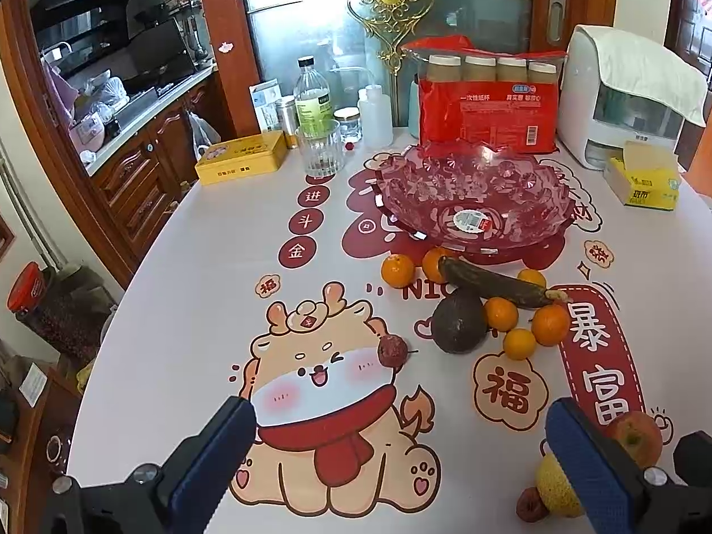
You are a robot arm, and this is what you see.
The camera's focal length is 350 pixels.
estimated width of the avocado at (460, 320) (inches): 2.2
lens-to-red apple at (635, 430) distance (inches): 9.5
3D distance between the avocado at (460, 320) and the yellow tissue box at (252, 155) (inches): 20.5
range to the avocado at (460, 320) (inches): 13.1
